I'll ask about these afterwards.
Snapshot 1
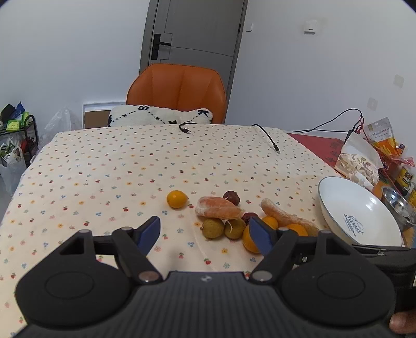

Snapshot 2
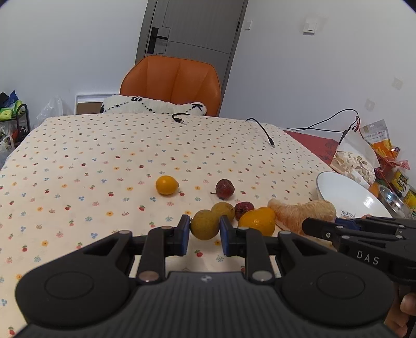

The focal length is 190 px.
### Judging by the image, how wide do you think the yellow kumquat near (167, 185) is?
2.6 centimeters

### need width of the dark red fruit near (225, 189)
2.5 centimeters

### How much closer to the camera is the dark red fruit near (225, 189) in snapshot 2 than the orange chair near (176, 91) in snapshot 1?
64.2 centimeters

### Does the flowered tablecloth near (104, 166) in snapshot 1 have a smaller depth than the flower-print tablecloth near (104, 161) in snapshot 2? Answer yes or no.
no

